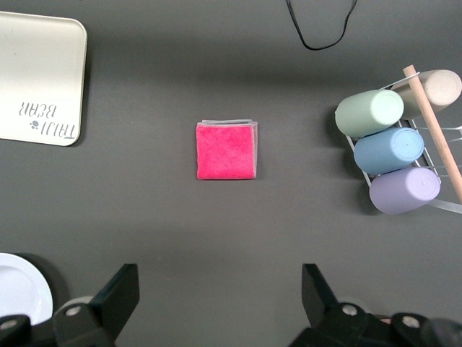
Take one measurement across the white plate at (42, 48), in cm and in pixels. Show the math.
Real span ≈ 26.7 cm
Opposite edges: (34, 142), (44, 16)
Span in pixels = sqrt((44 - 34)^2 + (142 - 16)^2) = 126 px
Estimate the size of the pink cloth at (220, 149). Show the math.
Real span ≈ 12.1 cm
Opposite edges: (197, 149), (256, 149)
Span in pixels = 256 - 197 = 59 px
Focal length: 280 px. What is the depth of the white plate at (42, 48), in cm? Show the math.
Depth = focal length * real span / span in pixels = 280 * 26.7 / 126 = 59.3 cm
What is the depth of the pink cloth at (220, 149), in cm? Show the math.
Depth = focal length * real span / span in pixels = 280 * 12.1 / 59 = 57.4 cm
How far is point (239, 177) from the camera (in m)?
0.58
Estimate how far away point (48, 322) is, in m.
0.11
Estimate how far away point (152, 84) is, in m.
0.59
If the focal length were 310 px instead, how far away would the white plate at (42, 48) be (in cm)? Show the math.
Depth = focal length * real span / span in pixels = 310 * 26.7 / 126 = 65.7 cm
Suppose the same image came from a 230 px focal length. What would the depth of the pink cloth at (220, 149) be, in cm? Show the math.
Depth = focal length * real span / span in pixels = 230 * 12.1 / 59 = 47.2 cm
